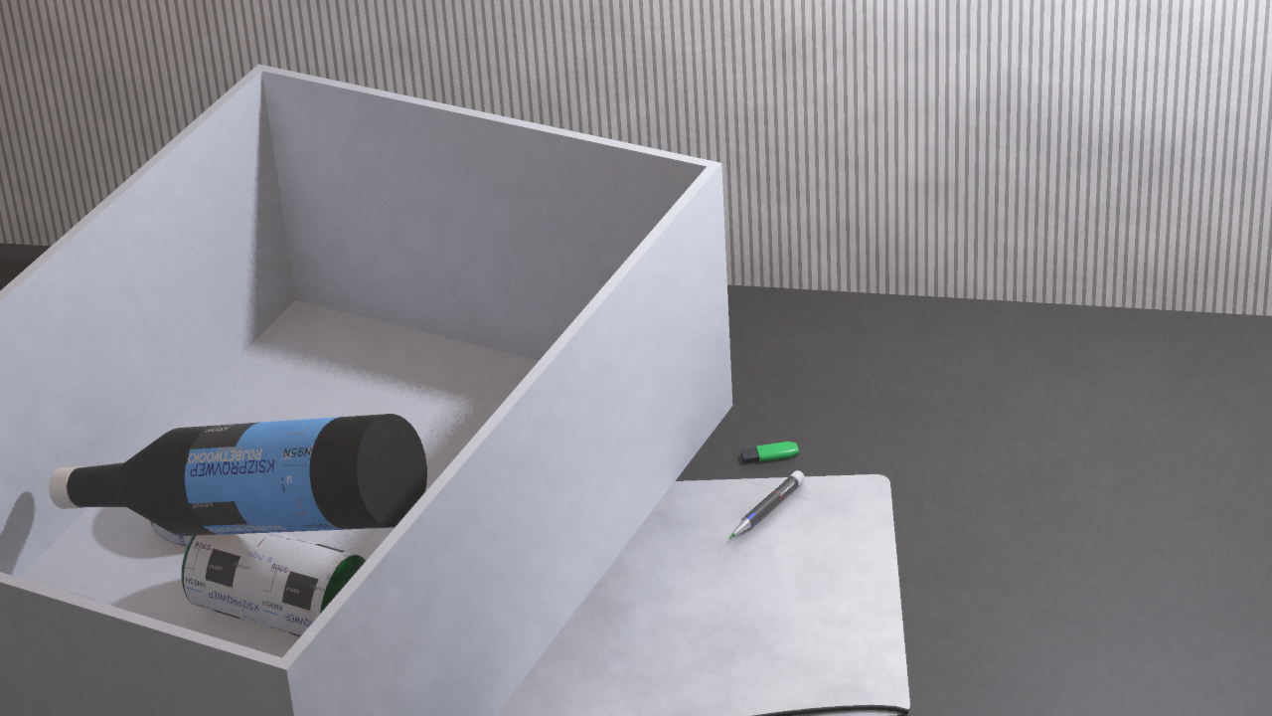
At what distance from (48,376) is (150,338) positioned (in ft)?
0.419

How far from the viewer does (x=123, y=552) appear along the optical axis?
2.189m

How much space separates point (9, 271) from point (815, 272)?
67.9 centimetres

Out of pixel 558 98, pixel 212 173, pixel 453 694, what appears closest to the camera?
pixel 453 694

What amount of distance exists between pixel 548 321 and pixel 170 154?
0.322 metres

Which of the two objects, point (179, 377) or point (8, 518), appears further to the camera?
point (179, 377)

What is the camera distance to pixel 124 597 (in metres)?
2.147

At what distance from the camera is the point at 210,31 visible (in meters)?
2.485

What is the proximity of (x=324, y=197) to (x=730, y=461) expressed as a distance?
0.399 meters

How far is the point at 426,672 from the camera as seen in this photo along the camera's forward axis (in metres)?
1.914

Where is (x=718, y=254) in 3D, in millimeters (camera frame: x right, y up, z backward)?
(61, 77, -2206)

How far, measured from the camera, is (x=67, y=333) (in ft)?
7.082

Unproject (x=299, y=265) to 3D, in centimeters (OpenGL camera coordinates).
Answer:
(-27.3, 7.5, -242.0)

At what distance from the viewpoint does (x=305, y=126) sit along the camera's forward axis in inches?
91.78

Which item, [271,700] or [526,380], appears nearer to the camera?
[271,700]

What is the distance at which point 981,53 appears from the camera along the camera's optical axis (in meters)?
2.364

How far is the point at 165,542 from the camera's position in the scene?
7.204ft
